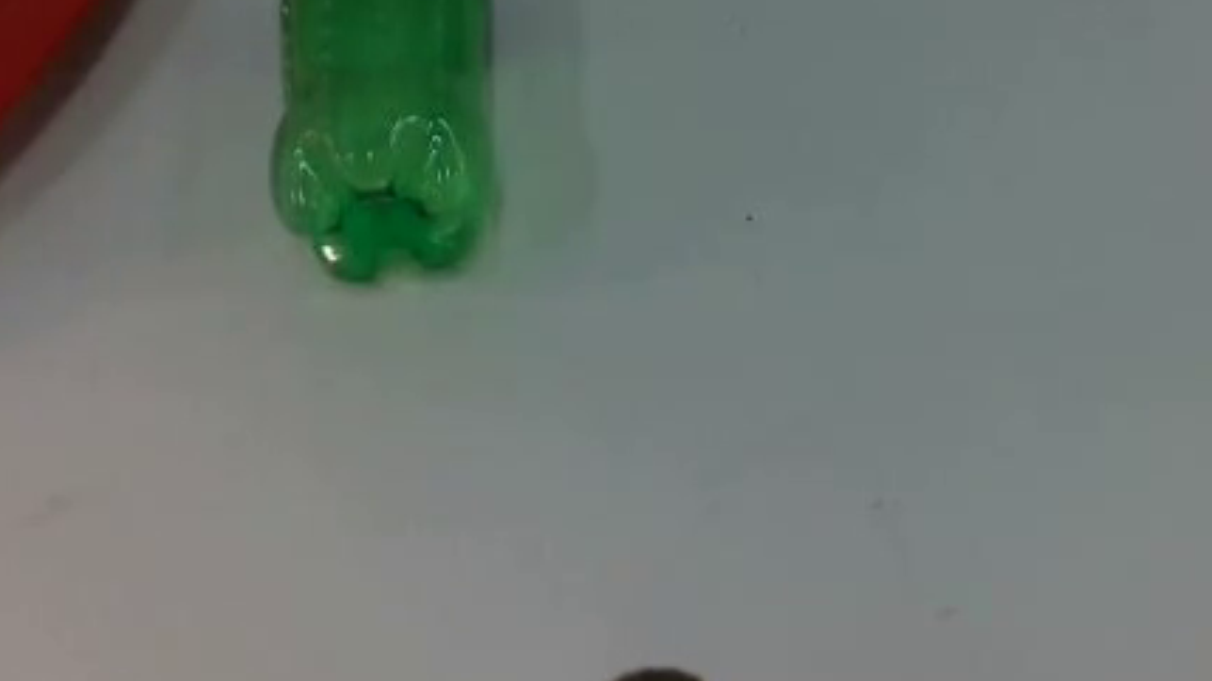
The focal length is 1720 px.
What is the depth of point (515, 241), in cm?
52.6
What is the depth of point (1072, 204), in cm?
52.6
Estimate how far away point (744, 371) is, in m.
0.49
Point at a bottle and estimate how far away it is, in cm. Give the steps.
Pixel: (382, 159)
Opposite edges: (283, 7), (487, 7)
Size in the image = 487 − 283 = 204 px
Physical size ≈ 6.1 cm
Distance = focal length × physical size / size in the image = 1720 × 6.1 / 204 = 51.4 cm
